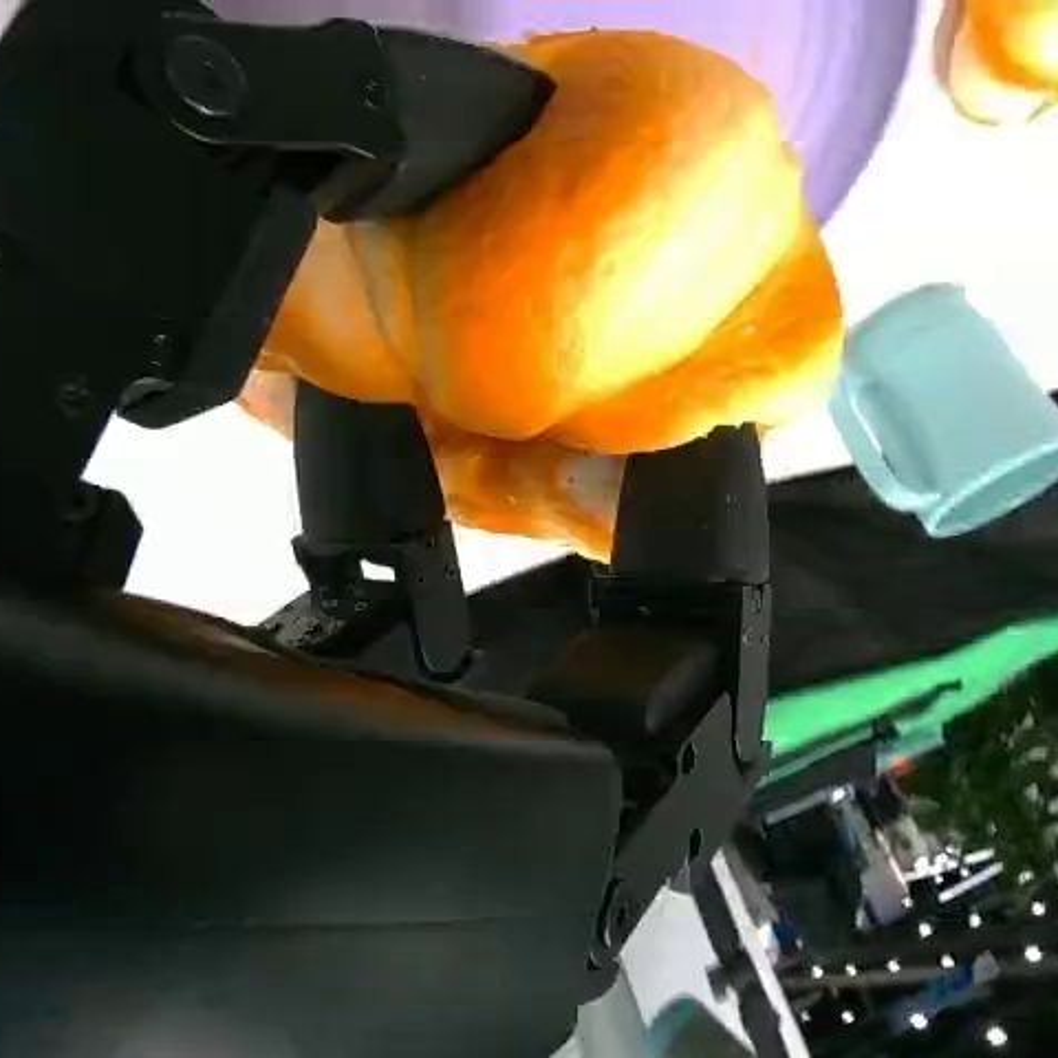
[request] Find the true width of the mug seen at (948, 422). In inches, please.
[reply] About 3.5 in
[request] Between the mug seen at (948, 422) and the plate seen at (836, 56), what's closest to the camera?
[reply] The plate
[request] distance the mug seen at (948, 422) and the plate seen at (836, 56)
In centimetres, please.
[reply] About 17.7 cm
